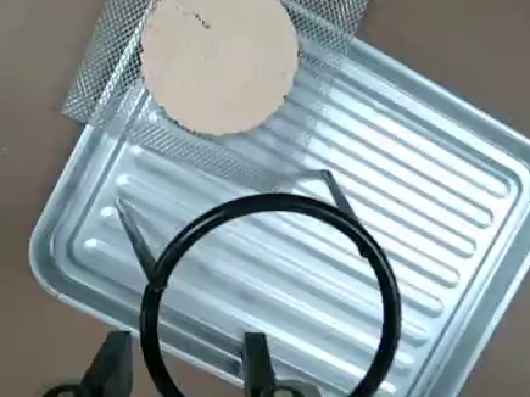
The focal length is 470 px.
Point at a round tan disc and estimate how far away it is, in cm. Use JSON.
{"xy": [218, 37], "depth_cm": 24.7}
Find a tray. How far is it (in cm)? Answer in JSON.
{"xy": [457, 195], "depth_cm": 27.5}
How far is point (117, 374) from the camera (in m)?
0.129
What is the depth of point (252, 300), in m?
0.272
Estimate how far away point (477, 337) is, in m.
0.275
